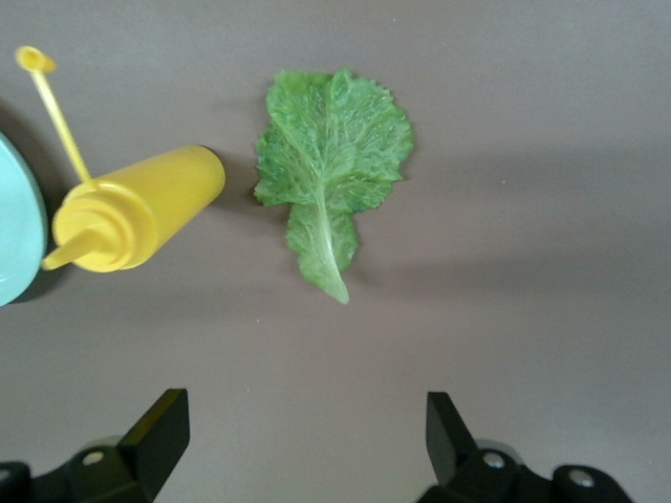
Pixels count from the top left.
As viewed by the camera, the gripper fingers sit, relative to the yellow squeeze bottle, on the right.
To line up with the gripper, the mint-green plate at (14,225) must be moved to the right in this image.
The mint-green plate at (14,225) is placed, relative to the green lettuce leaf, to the left in this shot.
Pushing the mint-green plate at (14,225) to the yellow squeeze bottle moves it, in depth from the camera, closer
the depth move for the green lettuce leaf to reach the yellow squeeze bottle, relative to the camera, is closer
